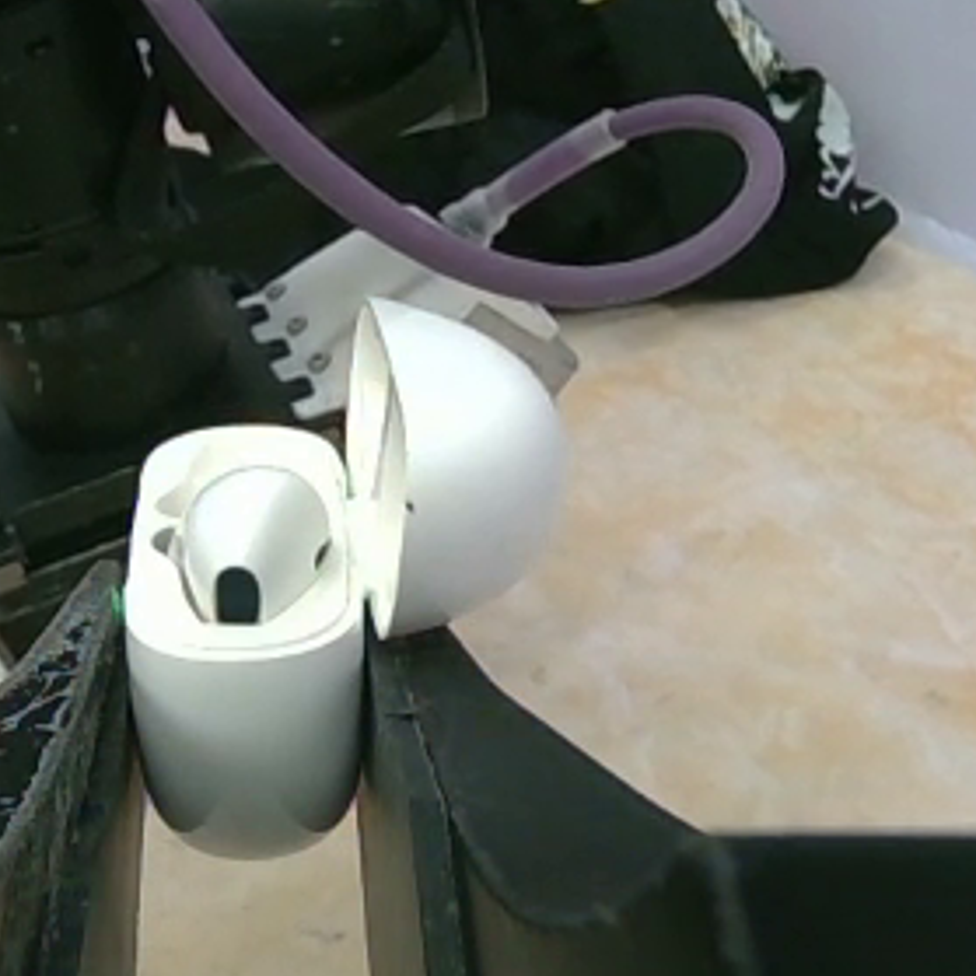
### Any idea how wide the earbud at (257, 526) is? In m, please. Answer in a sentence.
The real width of the earbud at (257, 526) is roughly 0.013 m.

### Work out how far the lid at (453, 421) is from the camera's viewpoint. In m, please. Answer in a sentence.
The lid at (453, 421) sits 0.113 m from the camera.

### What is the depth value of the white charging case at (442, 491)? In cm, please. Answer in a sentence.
The white charging case at (442, 491) sits 11.0 cm from the camera.

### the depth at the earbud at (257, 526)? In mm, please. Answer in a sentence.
Along the camera's viewing axis, the earbud at (257, 526) is 116 mm out.

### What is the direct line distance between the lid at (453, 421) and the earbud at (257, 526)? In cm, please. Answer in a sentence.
Measured in 3D, the distance from the lid at (453, 421) to the earbud at (257, 526) is 1.9 cm.

